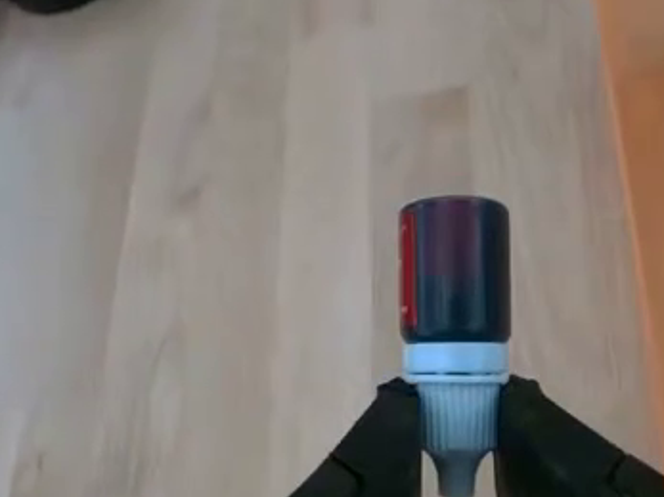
From this vantage point, how far off is the spot at pixel (580, 205)?
[A] 246 millimeters [B] 622 millimeters [C] 391 millimeters
[A]
What is the depth value of the dark red bottle @ (456, 268)?
[A] 474 millimeters [B] 102 millimeters [C] 220 millimeters
[B]
Between the spot at pixel (485, 69) and the spot at pixel (217, 117), what's closest to the camera?
[A] the spot at pixel (217, 117) [B] the spot at pixel (485, 69)
[B]
What's the camera's distance to the spot at pixel (263, 301)?
[A] 148 millimeters [B] 290 millimeters
[B]
How far away does the spot at pixel (328, 215) sit from the point where this was shot?
[A] 294 millimeters [B] 509 millimeters
[A]
